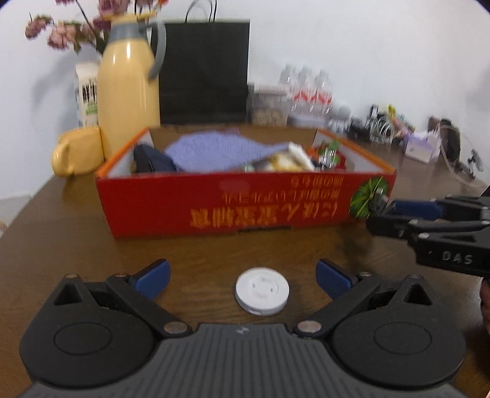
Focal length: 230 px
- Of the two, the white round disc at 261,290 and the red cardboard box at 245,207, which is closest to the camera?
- The white round disc.
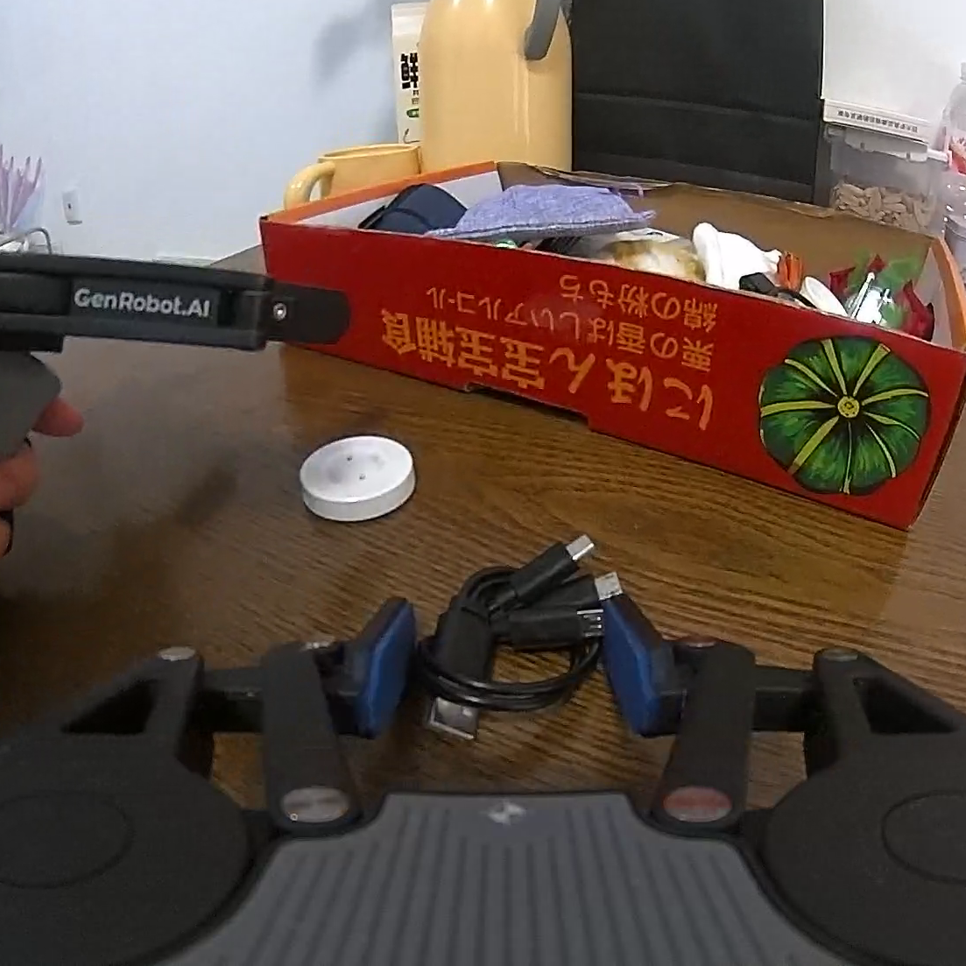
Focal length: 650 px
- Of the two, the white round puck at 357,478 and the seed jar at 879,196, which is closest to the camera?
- The white round puck.
